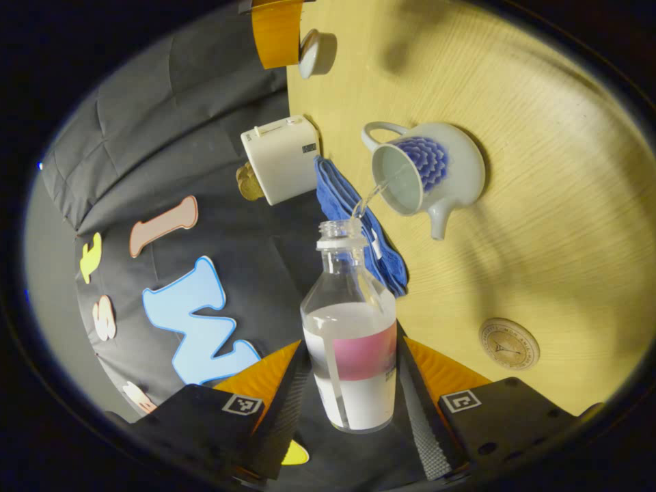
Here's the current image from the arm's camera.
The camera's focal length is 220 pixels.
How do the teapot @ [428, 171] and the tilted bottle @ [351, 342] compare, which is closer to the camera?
tilted bottle

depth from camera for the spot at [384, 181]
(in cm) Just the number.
17.4

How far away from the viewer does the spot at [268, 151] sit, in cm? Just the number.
44.0

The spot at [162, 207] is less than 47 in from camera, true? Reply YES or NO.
YES

